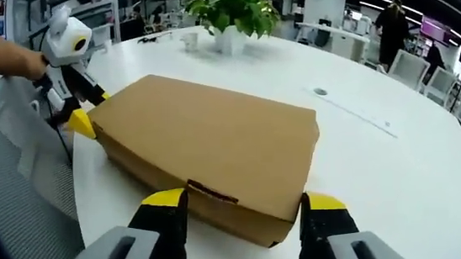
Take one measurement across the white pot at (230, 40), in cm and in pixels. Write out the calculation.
Real size ~ 13.7 cm
Edges: (215, 43), (246, 38)
Apparent size = sqrt((246 - 215)**2 + (43 - 38)**2) = 31 px
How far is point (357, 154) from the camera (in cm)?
26.7
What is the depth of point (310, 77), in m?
0.556
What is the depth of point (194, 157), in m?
0.131
